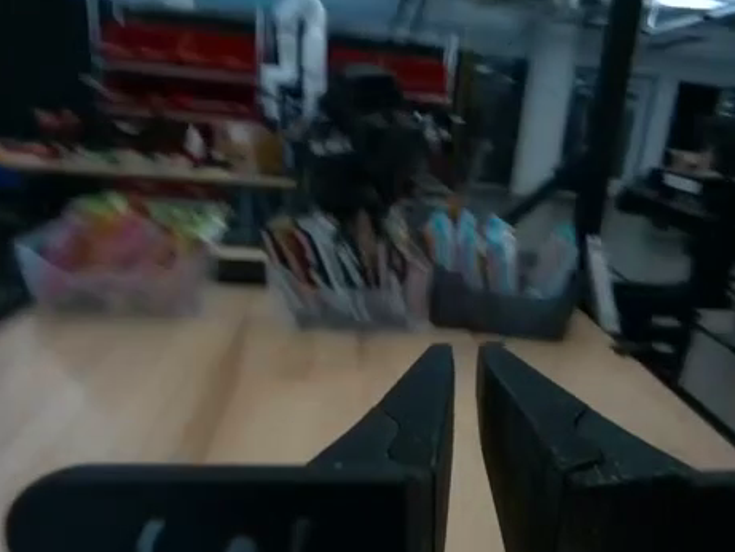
Work out how far the surface at x=731, y=377 is from the camera's viewpoint.

Around 2.43 meters

Could you figure out which of the surface at x=172, y=437 and the surface at x=158, y=244 is farther away?

The surface at x=158, y=244

How much more remote from the camera is the surface at x=721, y=53 than the surface at x=239, y=23?

Around 0.82 meters

The surface at x=222, y=39: how much farther than the surface at x=11, y=382?

Around 3.29 meters

